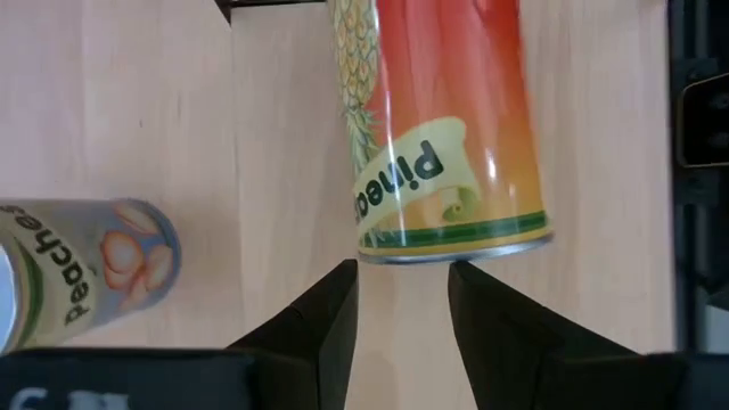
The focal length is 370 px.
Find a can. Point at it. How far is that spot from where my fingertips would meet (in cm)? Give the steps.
Where the fingertips would meet: at (402, 273), depth ≈ 11.0 cm
Can: at (89, 251), depth ≈ 15.4 cm
Forward = object depth − fingertip depth = 15.4 − 11.0 = 4.4 cm
Right of the fingertips ≈ -12.7 cm
Down from the fingertips ≈ -0.1 cm
Distance = √(forward² + right² + down²) = √(4.4² + (-12.7)² + (-0.1)²) = 13.4 cm
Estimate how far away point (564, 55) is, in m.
0.17
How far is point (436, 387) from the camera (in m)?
0.17
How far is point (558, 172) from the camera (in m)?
0.17
